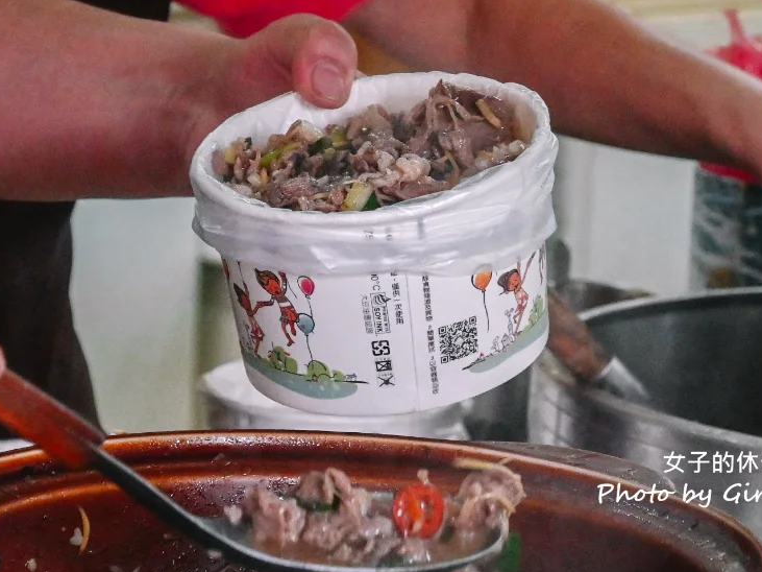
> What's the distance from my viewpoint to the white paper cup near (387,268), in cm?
92.8 cm
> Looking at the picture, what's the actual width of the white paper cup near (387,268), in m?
0.129 m
